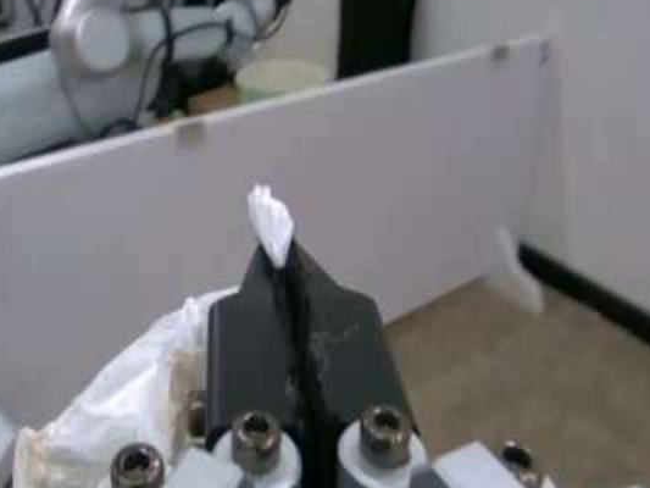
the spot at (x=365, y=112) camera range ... 109 cm
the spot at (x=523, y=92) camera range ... 137 cm
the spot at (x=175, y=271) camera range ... 90 cm
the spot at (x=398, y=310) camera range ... 129 cm
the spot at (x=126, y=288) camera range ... 85 cm
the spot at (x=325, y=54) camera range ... 198 cm
